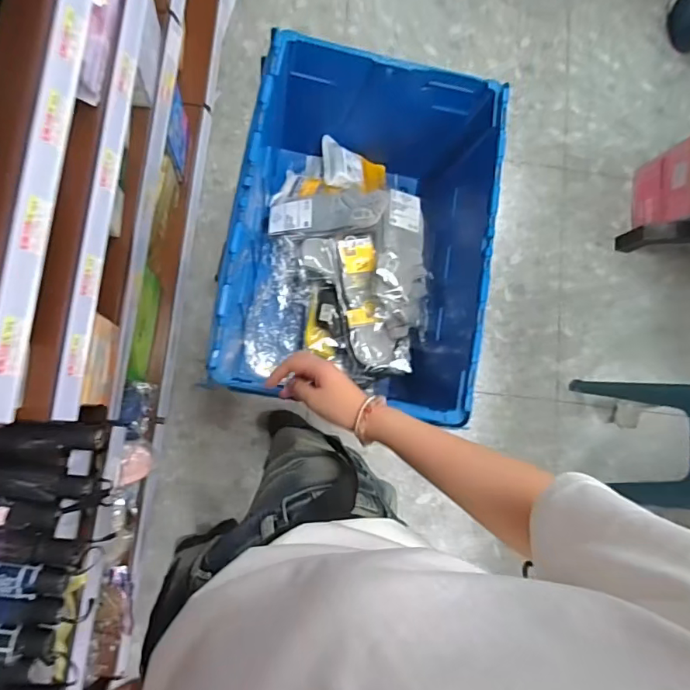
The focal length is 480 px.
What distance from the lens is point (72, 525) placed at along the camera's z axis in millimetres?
727

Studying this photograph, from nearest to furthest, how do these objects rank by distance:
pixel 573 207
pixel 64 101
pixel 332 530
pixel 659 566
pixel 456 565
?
pixel 659 566 < pixel 456 565 < pixel 332 530 < pixel 64 101 < pixel 573 207

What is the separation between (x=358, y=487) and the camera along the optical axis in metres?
0.540

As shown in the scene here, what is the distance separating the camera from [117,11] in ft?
2.346

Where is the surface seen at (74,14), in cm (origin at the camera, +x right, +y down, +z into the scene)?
(-32.3, -39.2, 54.2)

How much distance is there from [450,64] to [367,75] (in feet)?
3.079

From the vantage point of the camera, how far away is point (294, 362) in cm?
56.0

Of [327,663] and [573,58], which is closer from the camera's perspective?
[327,663]

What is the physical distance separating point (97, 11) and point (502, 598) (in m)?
0.878

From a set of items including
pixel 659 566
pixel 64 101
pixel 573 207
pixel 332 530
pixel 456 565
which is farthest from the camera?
pixel 573 207

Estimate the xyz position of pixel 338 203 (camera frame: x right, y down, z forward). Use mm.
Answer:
(-18, -274, 949)

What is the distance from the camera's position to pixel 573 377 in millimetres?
1591

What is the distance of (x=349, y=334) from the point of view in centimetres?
87.1

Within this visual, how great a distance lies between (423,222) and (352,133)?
0.773 feet

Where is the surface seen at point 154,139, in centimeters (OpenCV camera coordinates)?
(-40.2, -43.0, 97.3)

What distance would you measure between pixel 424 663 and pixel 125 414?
1040 millimetres

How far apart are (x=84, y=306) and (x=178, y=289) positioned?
1.916ft

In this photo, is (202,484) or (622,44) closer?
(202,484)

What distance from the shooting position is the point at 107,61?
0.708 metres

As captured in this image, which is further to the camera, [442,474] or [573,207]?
[573,207]

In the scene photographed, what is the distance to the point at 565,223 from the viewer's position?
1624 mm

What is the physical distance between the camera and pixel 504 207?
163.4 cm

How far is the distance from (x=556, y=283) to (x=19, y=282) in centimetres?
152.0
